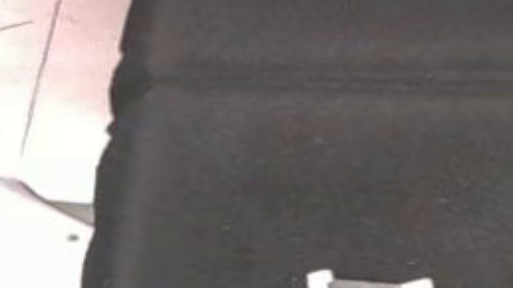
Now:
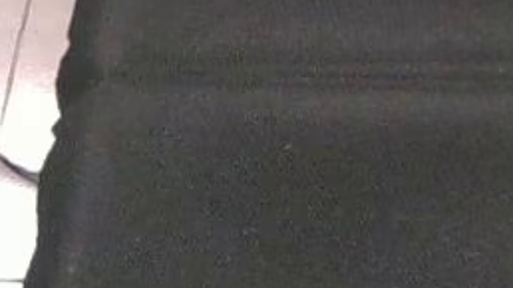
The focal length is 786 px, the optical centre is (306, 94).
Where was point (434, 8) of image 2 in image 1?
[444, 24]
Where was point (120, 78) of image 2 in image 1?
[170, 82]
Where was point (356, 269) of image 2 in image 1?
[378, 245]
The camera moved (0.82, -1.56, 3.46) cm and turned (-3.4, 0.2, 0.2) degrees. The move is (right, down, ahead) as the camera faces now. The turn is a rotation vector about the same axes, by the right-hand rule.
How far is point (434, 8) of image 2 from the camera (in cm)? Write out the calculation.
Same point in image 1: (444, 24)
Lens distortion: small
Without the rotation = (444, 24) rotated by (3.4, -0.2, -0.2) degrees = (442, -24)
Shift in y = -24 - 8 = -32 px
Pixels from centre = -24 - 94 = -118 px
Depth = (focal length × move down - pixels from centre × move ahead) / shift = (786 × (-1.56) - (-118) × 3.46) / (-32) = (-1226.16 - (-408.28)) / (-32) = -817.88 / (-32) = 25.6 cm
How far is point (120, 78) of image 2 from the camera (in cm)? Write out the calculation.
Same point in image 1: (170, 82)
Lens distortion: small
Without the rotation = (170, 82) rotated by (3.4, -0.2, -0.2) degrees = (167, 36)
Shift in x = 167 - 120 = 47 px
Pixels from centre = 167 - 306 = -139 px
Depth = (focal length × move right - pixels from centre × move ahead) / shift = (786 × 0.82 - (-139) × 3.46) / 47 = (644.52 - (-480.94)) / 47 = 1125.46 / 47 = 23.9 cm
